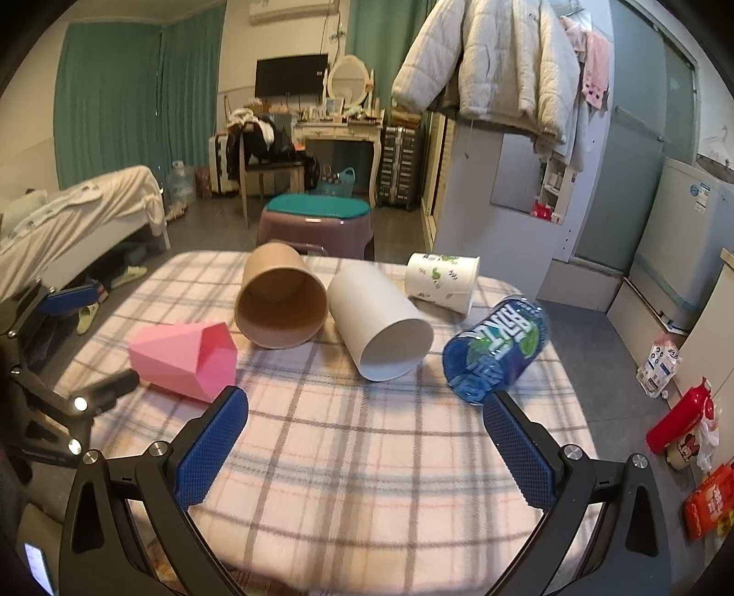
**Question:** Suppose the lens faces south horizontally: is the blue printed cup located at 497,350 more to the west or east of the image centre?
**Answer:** west

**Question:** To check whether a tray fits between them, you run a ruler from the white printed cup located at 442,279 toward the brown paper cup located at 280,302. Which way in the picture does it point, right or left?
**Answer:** left

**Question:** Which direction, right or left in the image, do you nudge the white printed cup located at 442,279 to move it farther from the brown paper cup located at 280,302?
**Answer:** right

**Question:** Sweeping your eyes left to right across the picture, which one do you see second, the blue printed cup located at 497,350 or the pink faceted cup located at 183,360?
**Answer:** the blue printed cup

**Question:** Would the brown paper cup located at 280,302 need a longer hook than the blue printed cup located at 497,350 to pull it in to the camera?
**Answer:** yes

